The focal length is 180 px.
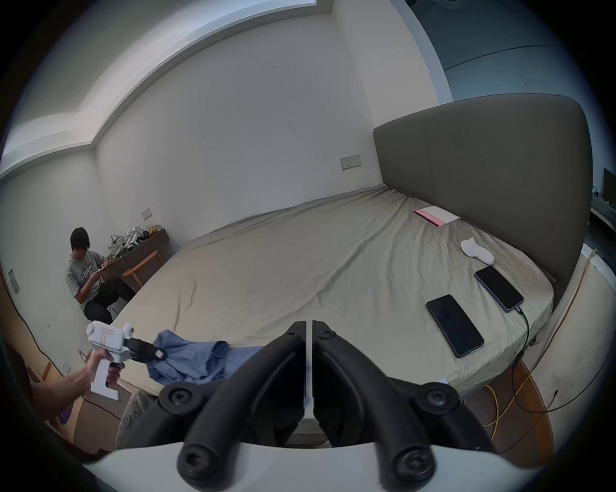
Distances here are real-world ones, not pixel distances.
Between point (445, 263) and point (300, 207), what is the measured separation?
3.819ft

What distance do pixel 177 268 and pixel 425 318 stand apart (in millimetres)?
1359

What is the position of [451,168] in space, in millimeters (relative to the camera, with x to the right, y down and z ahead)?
(612, -335, 572)

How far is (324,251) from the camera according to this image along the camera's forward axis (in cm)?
72.7

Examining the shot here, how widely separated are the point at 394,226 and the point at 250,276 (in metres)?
0.652

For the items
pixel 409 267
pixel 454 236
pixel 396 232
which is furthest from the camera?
pixel 396 232

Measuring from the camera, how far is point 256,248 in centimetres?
95.3

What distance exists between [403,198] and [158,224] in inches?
92.10

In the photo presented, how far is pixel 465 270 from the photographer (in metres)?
0.394

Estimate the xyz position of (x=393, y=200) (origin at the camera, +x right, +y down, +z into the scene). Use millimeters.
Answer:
(531, -284, 1039)

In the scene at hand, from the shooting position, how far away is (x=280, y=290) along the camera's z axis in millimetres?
584

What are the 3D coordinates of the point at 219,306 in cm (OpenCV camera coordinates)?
(-31.8, 21.4, 58.2)

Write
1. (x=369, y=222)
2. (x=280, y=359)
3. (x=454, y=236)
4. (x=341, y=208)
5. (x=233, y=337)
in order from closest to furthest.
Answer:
(x=280, y=359), (x=233, y=337), (x=454, y=236), (x=369, y=222), (x=341, y=208)

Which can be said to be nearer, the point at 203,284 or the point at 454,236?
the point at 454,236

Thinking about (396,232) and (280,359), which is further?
(396,232)

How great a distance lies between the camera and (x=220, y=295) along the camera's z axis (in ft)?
2.108

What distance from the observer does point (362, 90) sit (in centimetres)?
111.0

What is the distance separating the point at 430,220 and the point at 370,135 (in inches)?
39.93

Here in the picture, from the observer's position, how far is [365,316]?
0.399 metres

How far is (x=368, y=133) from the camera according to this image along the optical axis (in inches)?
50.52

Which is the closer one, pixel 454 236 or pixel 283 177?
pixel 454 236

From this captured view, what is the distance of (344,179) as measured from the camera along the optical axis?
1.465m

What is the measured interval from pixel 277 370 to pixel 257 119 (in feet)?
5.382
